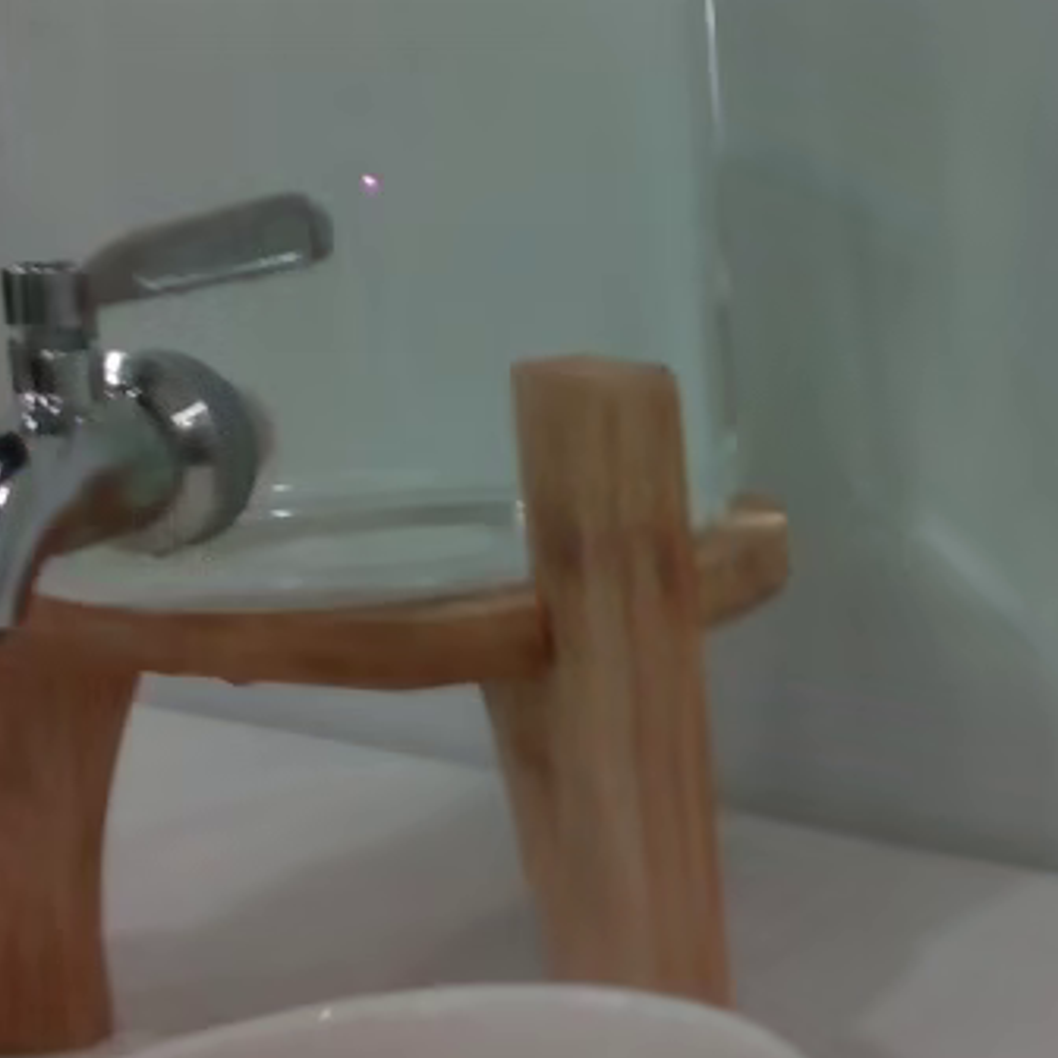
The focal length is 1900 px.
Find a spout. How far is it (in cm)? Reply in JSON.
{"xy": [39, 489], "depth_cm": 28.7}
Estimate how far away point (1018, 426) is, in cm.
46.1
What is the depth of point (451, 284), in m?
0.325
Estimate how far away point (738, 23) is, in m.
0.486
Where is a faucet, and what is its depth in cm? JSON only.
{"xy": [130, 448], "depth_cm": 30.3}
